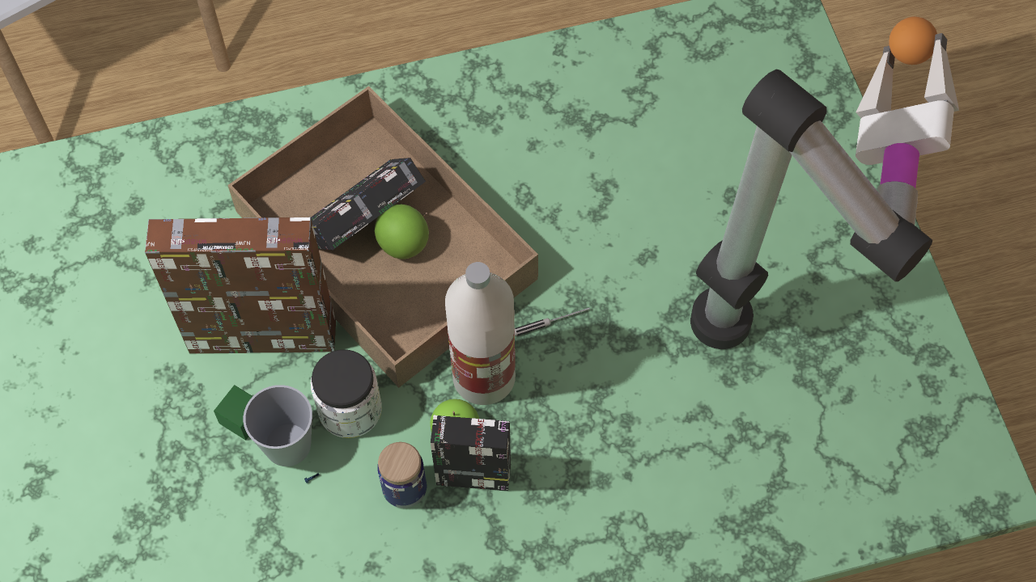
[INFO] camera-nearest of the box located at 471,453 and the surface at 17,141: the box located at 471,453
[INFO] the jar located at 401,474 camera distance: 2.11 m
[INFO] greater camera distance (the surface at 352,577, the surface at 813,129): the surface at 352,577
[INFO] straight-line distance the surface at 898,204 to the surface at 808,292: 0.41 m
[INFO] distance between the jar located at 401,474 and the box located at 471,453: 0.10 m
